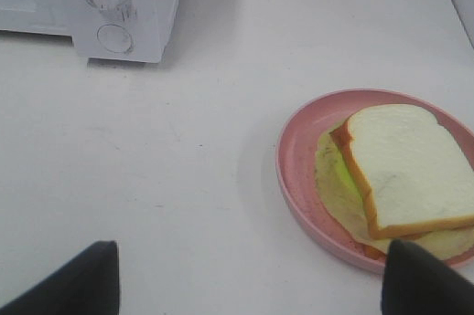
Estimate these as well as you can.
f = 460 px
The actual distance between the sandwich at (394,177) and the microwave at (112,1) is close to 31 cm.
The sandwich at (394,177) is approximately 13 cm in width.
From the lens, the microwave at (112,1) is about 44 cm away.
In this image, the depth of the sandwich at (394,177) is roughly 39 cm.
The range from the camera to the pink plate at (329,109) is 48 cm.
